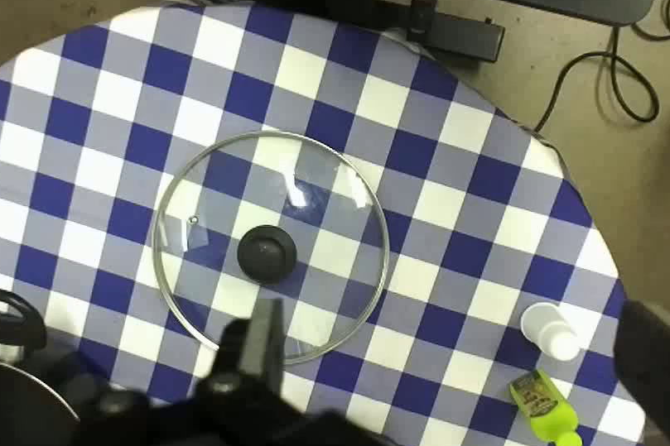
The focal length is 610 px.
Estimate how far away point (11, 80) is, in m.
0.635
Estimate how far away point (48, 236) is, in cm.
66.5
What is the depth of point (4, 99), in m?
0.640
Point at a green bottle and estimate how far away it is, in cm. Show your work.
Position in the image: (540, 400)
Opposite edges: (531, 426), (566, 402)
Span in pixels = √((566 − 531)² + (426 − 402)²) = 42 px
Physical span ≈ 4.0 cm
Distance from the camera = focal length × physical span / span in pixels = 610 × 4.0 / 42 = 58.1 cm
